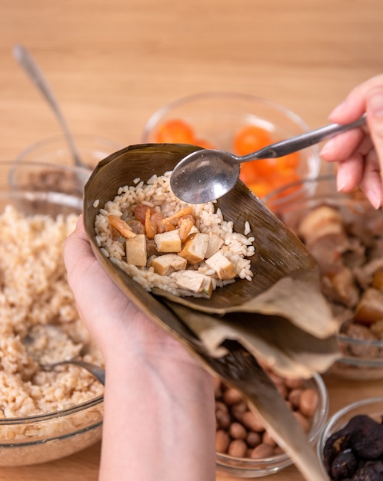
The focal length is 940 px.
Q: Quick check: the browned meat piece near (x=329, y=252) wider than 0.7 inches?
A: Yes.
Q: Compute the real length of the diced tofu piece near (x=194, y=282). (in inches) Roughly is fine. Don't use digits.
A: One inch.
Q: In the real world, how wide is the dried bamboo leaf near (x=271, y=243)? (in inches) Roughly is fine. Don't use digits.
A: Three inches.
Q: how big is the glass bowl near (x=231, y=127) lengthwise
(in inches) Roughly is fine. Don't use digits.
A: Six inches.
